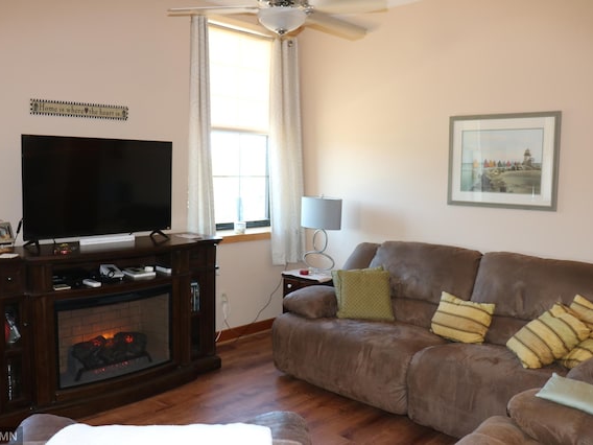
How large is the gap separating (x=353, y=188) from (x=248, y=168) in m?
0.97

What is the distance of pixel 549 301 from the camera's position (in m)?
3.50

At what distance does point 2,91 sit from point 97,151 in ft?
2.21

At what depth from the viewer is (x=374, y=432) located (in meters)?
3.31

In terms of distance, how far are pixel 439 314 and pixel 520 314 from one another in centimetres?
50

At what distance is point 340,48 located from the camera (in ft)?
16.6

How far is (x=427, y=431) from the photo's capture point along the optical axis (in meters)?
3.34

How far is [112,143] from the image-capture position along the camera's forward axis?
376 cm

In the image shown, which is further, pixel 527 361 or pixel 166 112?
pixel 166 112

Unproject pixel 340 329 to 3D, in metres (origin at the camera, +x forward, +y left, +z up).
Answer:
(3.82, -0.30, -0.73)

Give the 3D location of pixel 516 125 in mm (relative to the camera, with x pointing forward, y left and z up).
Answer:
(4029, -1574, 692)

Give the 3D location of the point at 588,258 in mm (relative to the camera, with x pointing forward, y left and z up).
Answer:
(3778, -1957, -242)

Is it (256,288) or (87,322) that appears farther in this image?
(256,288)

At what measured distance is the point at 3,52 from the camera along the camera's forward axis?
11.5ft

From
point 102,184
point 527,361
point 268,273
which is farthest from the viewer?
point 268,273

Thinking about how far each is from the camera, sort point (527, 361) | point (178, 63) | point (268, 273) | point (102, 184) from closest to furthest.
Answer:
point (527, 361), point (102, 184), point (178, 63), point (268, 273)

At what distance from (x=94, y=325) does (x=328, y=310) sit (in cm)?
162

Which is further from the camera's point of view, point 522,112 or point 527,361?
point 522,112

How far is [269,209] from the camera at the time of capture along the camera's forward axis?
5329 millimetres

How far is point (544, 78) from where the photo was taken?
3880mm

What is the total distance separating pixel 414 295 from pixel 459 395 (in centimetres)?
104

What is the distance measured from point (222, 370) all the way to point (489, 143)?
8.65 feet

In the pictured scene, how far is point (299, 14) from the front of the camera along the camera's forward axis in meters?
2.56
